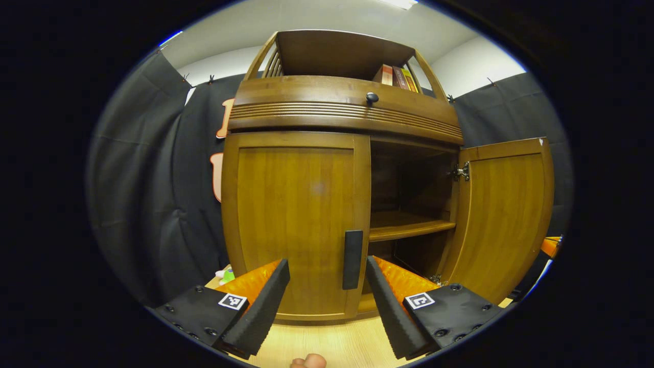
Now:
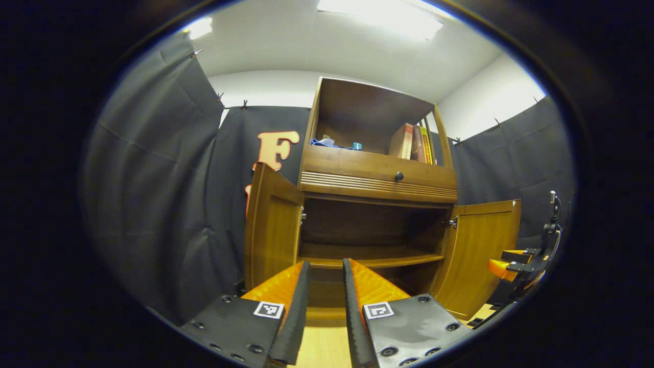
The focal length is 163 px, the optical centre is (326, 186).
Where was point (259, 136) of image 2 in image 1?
[224, 103]
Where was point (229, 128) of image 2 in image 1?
[194, 104]
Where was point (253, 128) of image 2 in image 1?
[218, 98]
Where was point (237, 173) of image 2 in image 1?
[204, 145]
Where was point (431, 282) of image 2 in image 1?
[439, 261]
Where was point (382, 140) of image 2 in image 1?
hidden
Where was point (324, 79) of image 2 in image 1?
[280, 33]
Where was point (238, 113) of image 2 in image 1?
[204, 88]
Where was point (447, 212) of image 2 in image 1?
[453, 158]
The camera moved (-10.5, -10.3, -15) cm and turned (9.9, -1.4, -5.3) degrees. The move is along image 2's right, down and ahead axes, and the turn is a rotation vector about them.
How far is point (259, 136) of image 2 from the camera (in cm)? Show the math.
Same point in image 1: (224, 103)
Lens distortion: too large to triangulate
Estimated depth ≈ 100.0 cm
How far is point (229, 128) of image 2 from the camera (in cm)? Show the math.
Same point in image 1: (194, 104)
Lens distortion: too large to triangulate
Estimated depth ≈ 95.9 cm
